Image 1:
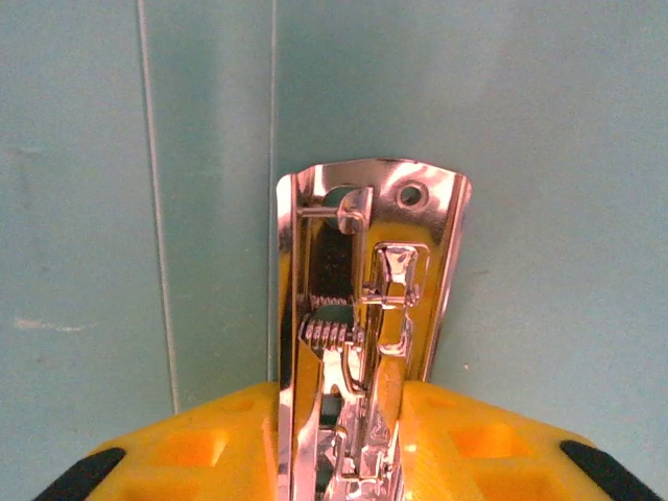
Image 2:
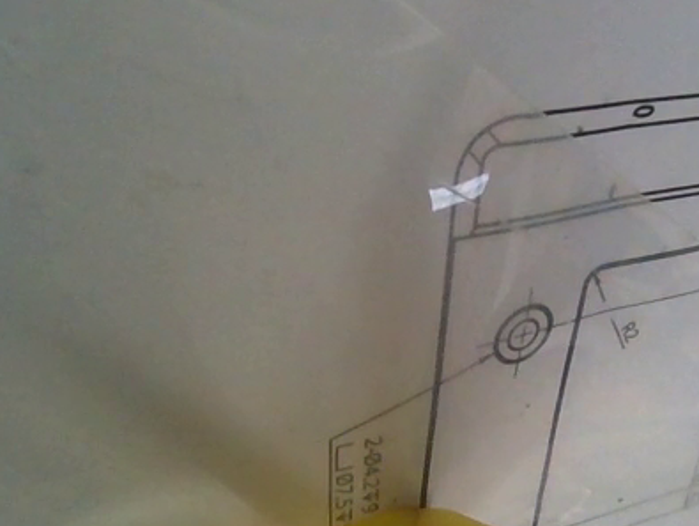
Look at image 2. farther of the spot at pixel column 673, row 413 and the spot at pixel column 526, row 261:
The spot at pixel column 673, row 413.
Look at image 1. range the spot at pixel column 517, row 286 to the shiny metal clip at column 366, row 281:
33mm.
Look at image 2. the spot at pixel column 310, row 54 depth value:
71mm.
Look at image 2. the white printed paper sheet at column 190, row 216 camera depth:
74mm.
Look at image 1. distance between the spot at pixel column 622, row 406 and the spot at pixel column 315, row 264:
87mm.
